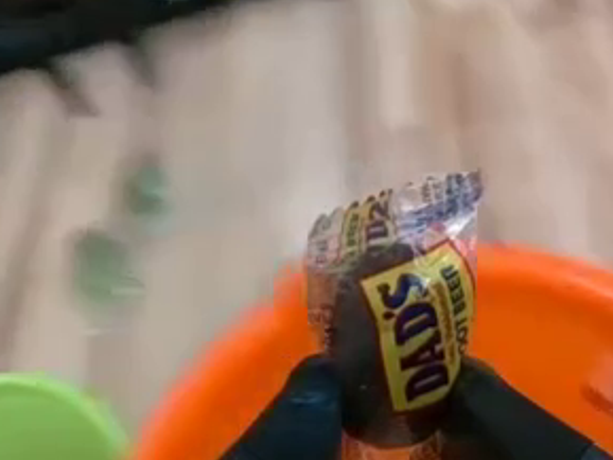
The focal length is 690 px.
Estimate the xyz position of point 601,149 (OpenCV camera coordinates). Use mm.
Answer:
(147, -40, 340)

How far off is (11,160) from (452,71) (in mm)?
310

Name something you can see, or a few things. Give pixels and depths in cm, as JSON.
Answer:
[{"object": "brown wrapped candy", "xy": [406, 325], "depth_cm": 8.8}]

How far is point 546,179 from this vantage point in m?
0.34

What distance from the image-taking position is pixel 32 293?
16.45 inches

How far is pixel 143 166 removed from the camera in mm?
447

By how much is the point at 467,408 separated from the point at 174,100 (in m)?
0.42

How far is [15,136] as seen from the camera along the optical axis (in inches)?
20.13

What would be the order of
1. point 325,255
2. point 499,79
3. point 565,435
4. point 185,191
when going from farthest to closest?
point 185,191, point 499,79, point 325,255, point 565,435

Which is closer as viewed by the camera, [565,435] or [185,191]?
[565,435]

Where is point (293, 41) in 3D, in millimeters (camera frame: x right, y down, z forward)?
(-8, -123, 465)

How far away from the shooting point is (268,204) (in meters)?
0.39

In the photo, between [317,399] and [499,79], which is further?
[499,79]

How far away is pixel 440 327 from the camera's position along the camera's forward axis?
3.49 inches

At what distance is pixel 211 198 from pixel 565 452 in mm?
353

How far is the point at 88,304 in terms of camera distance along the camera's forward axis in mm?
399

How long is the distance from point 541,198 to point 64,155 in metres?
0.32

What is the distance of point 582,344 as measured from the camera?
7.06 inches
